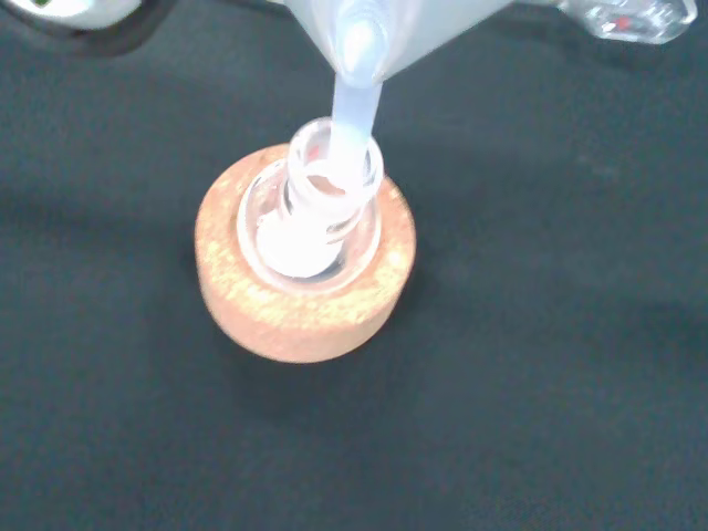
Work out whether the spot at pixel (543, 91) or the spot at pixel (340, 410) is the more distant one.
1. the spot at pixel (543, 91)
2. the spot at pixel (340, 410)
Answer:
1
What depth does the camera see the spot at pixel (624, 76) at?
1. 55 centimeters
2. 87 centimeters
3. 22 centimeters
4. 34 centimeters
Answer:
4
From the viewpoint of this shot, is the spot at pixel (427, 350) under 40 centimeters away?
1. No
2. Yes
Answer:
2
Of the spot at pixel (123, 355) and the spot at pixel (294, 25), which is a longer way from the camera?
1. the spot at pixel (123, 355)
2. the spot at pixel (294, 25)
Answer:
2
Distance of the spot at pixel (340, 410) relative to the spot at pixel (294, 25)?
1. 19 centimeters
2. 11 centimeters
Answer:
1
